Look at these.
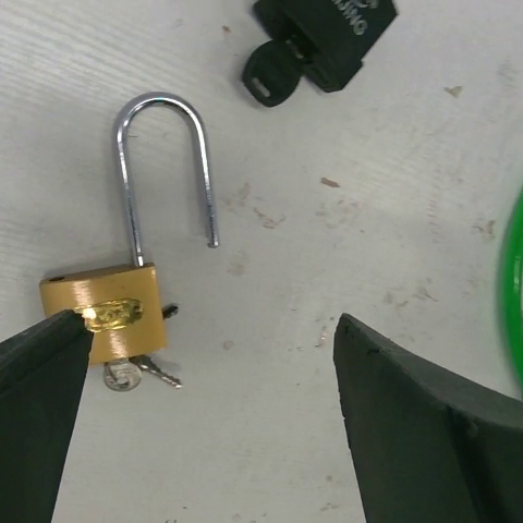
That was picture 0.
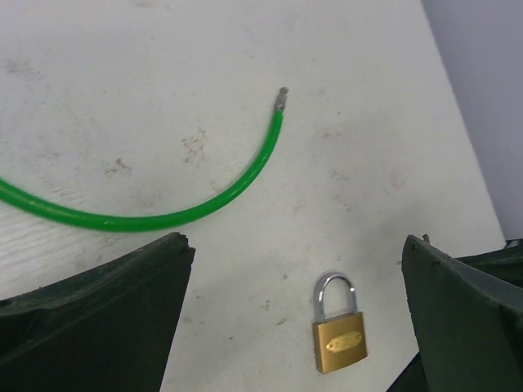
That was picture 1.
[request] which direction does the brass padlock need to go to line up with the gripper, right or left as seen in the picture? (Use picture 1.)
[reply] left
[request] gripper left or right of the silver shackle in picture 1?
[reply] left
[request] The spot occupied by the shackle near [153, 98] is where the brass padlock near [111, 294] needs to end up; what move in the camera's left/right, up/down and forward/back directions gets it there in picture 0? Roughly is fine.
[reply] right 21 mm, then up 94 mm, then back 8 mm
